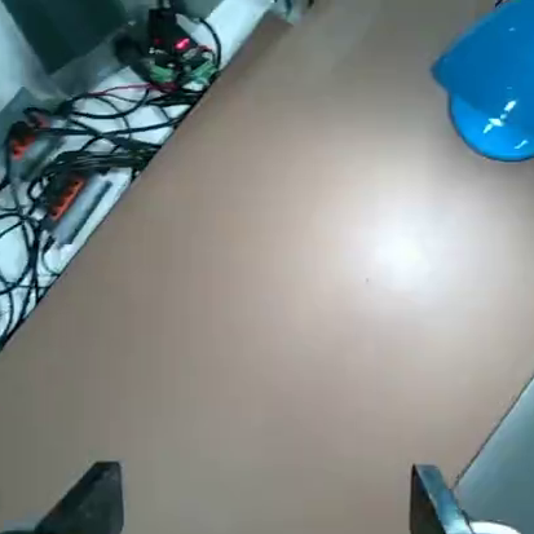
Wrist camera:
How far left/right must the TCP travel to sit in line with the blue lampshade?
right: 5.3 in
